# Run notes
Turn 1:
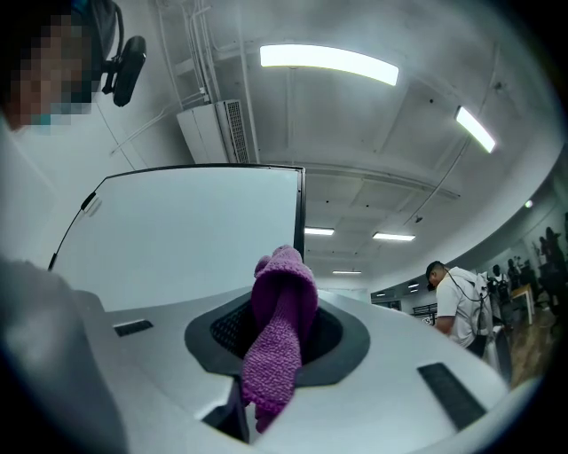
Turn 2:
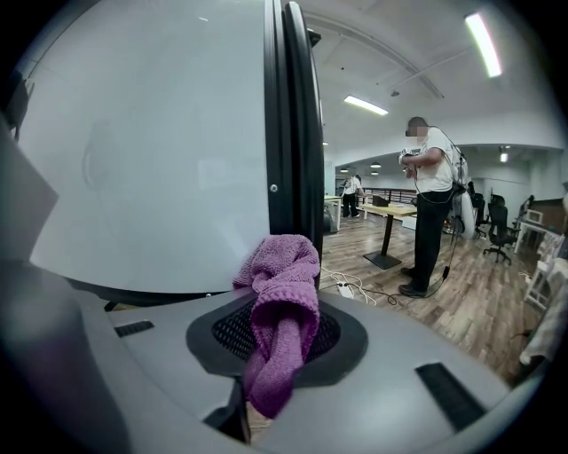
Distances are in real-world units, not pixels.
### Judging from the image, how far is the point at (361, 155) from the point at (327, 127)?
170 cm.

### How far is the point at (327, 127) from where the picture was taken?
436 cm.

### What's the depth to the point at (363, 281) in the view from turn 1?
487 cm.

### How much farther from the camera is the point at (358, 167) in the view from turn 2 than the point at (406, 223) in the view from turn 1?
164 cm.

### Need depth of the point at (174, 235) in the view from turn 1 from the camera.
25 cm.

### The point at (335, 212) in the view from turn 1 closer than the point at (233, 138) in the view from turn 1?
No.

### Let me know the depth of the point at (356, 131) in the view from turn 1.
157 cm.

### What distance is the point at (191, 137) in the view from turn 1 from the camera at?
131 cm.

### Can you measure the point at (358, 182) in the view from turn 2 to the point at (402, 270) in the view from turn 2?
292 cm.

